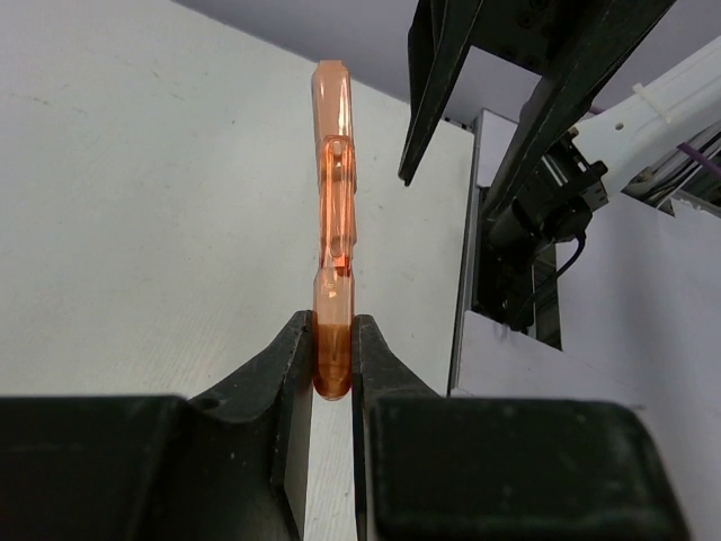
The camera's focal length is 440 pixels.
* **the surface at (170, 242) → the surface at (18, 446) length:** 391 mm
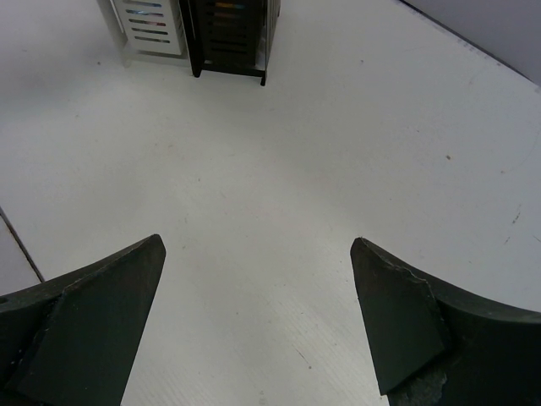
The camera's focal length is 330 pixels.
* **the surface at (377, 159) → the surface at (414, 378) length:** 387 mm
